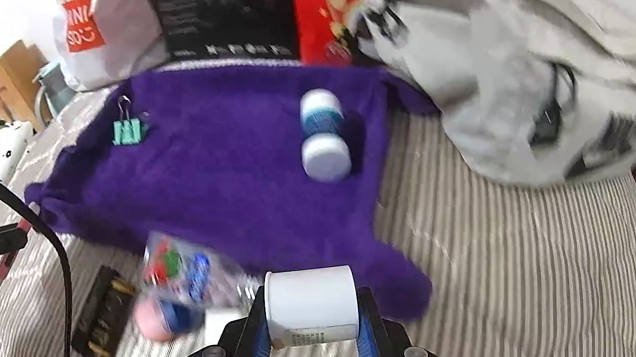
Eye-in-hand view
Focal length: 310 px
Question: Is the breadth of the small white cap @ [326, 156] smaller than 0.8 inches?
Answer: no

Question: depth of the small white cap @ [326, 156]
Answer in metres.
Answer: 0.225

